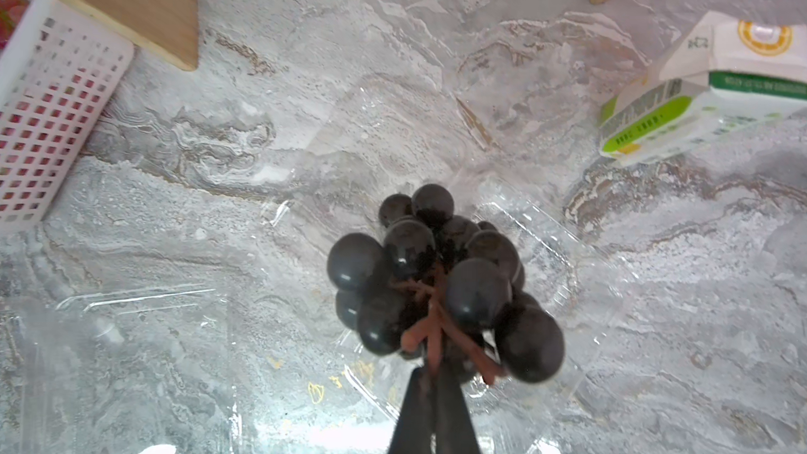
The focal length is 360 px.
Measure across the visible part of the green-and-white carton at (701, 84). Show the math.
Real size ≈ 5.2 cm
Opposite edges: (685, 36), (719, 137)
Apparent size = √((719 − 685)² + (137 − 36)²) = 107 px
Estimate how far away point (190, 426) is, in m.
0.304
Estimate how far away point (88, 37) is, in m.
0.292
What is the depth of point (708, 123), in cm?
17.8
